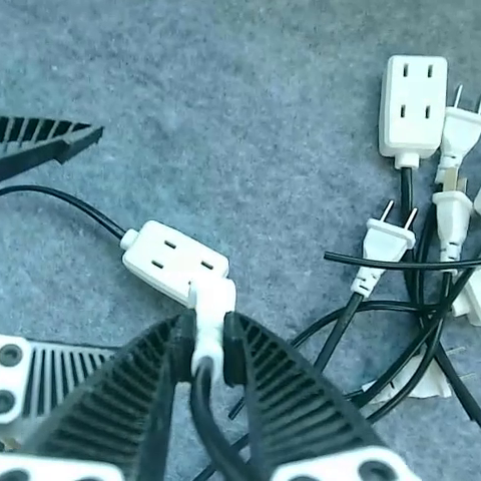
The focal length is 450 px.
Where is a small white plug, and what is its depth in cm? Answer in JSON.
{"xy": [453, 204], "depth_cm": 21.5}
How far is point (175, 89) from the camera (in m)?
0.260
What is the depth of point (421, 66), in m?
0.227
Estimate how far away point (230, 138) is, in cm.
25.3
